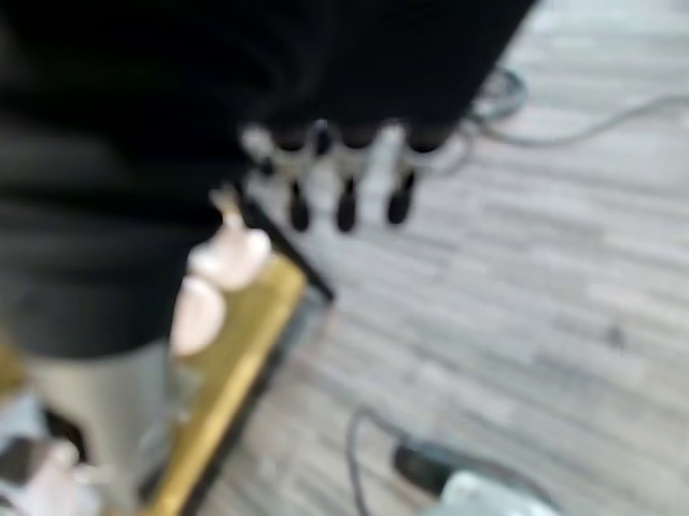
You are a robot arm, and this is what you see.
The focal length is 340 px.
**Question:** Compute the depth of point (660, 273) in camera coordinates.
**Answer:** Roughly 61.2 cm.

**Question:** Point (259, 441) and point (34, 348): distance?
**Answer:** About 76.2 cm.

**Question:** what is distance of point (34, 348) to the camera
**Answer:** It's roughly 8.8 cm from the lens.

